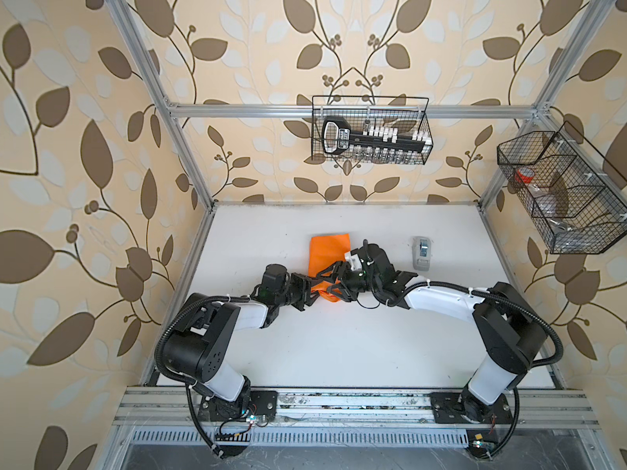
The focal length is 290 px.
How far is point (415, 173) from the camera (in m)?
1.141
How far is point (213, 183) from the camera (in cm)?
119.4
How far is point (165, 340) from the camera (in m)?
0.432
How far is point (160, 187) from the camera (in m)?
0.924
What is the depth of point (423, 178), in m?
1.163
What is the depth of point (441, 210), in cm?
121.5
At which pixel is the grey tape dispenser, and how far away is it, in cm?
(421, 245), 102.1 cm
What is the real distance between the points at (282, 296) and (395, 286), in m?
0.310
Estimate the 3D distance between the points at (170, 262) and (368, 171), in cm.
79.3
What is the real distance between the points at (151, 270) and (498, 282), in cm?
93.3
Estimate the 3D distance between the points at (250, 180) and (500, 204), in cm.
102.0
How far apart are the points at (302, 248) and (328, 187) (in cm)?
31.4
